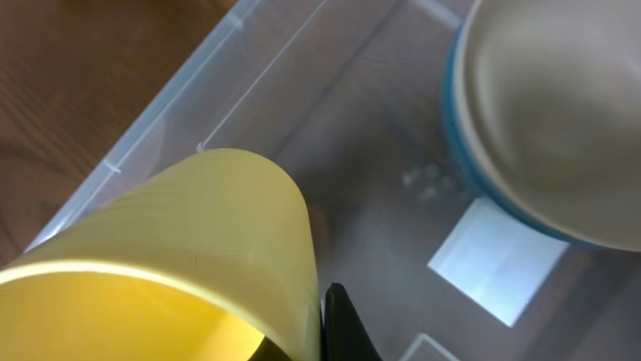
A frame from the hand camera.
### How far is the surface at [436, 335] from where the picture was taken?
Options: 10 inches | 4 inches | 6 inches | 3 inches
10 inches

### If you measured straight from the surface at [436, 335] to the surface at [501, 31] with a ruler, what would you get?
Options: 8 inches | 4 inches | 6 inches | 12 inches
8 inches

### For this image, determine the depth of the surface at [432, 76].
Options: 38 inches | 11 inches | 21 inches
11 inches

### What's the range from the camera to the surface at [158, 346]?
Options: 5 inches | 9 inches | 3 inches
5 inches

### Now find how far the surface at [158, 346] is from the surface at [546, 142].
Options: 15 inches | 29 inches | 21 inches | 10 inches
10 inches

